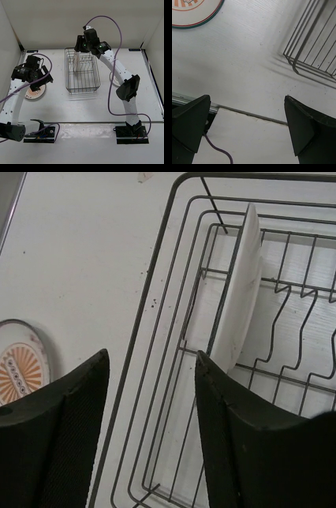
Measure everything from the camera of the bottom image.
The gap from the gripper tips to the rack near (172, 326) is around 291 mm.
